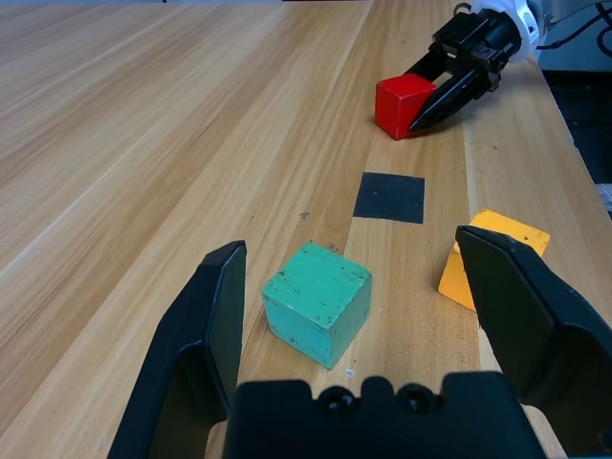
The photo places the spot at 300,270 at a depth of 0.190 metres.
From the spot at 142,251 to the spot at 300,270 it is 0.129 metres.
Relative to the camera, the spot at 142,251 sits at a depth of 0.257 metres.
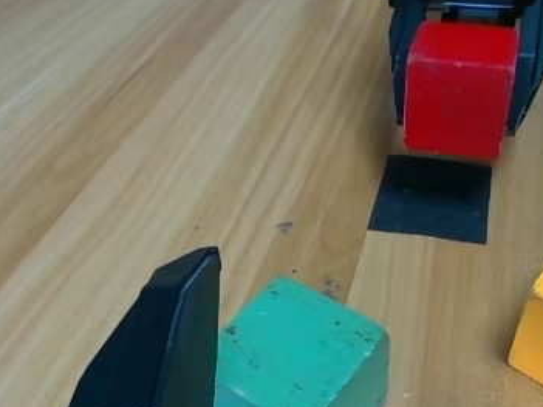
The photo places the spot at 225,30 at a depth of 0.419 metres.
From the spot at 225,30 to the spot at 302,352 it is 0.300 metres.
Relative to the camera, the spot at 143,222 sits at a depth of 0.273 metres.
